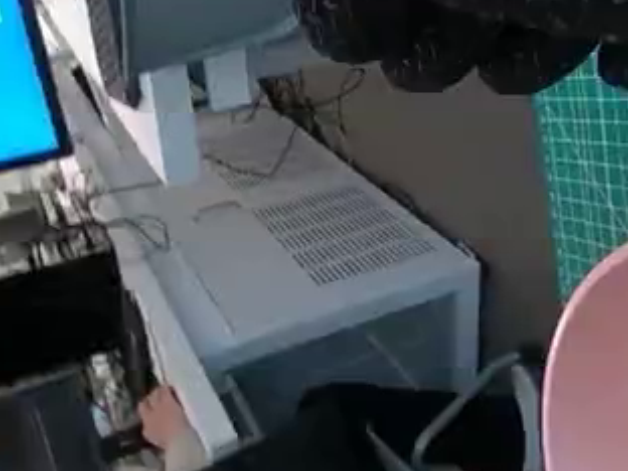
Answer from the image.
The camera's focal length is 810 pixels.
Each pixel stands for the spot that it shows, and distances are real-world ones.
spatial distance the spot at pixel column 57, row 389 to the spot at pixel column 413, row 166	102cm.
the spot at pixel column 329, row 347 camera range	193cm.
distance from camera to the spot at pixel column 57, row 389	190cm.
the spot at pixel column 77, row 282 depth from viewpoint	212cm.
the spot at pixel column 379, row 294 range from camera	189cm.
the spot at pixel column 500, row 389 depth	180cm.
